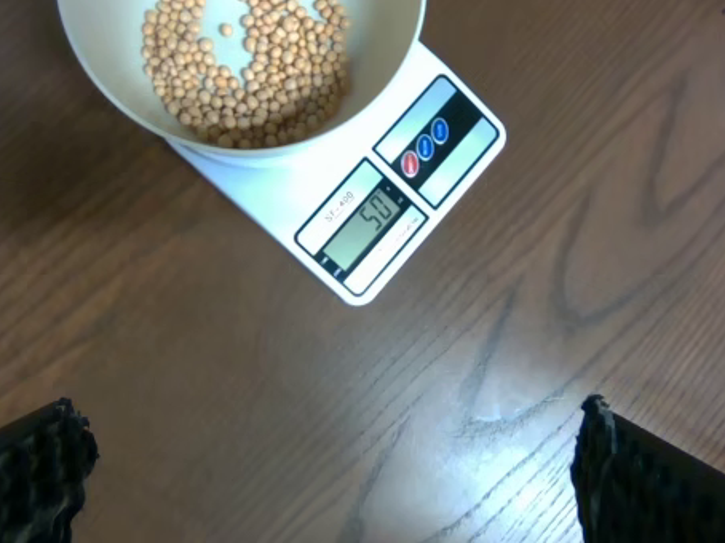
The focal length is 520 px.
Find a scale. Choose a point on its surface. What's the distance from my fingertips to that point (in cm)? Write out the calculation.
Where the fingertips would meet: at (331, 440), depth ≈ 9.5 cm
Scale: at (377, 186), depth ≈ 31.7 cm
Forward = object depth − fingertip depth = 31.7 − 9.5 = 22.2 cm
Right of the fingertips ≈ 2.6 cm
Down from the fingertips ≈ -7.7 cm
Total distance = √(forward² + right² + down²) = √(22.2² + 2.6² + (-7.7)²) = 23.6 cm
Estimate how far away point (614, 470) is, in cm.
8.7
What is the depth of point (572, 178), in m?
0.350
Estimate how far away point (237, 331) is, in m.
0.322
